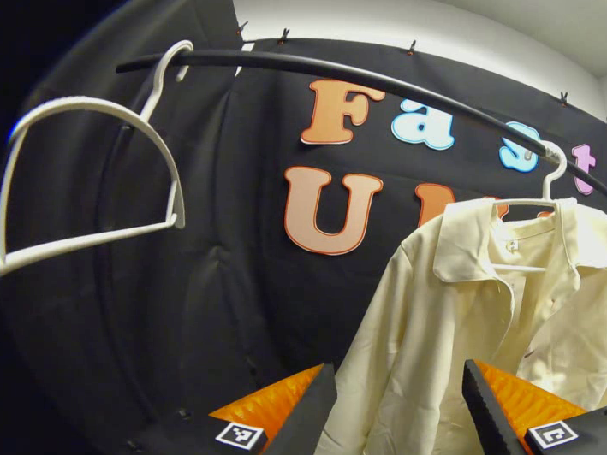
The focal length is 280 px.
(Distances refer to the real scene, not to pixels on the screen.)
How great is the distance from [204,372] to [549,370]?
94.0 cm

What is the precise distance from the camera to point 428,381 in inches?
10.67

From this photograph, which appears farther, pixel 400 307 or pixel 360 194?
pixel 360 194

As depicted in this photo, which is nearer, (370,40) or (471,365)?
(471,365)

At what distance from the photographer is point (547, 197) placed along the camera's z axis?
0.232 metres

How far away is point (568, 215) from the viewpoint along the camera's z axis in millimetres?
199

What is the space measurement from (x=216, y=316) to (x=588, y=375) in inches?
38.98

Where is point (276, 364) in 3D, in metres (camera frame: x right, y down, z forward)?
(-0.164, 0.652, 1.051)

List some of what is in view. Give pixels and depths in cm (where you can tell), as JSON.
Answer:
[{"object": "black rail", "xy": [368, 75], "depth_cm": 20.5}, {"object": "cream collared shirt", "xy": [502, 333], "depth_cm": 23.3}, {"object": "empty white hanger", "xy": [91, 180]}]

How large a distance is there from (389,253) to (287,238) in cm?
35.1

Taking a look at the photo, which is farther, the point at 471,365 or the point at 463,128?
the point at 463,128

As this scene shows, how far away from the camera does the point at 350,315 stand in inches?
36.00

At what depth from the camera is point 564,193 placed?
648 millimetres

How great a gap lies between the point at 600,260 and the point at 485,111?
35.78 inches

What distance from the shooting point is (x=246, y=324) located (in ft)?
3.305

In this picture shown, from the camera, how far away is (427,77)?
85.2cm

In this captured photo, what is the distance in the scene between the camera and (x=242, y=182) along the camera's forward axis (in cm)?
95.1

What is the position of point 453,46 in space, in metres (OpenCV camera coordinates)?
(0.568, -0.973, 0.858)
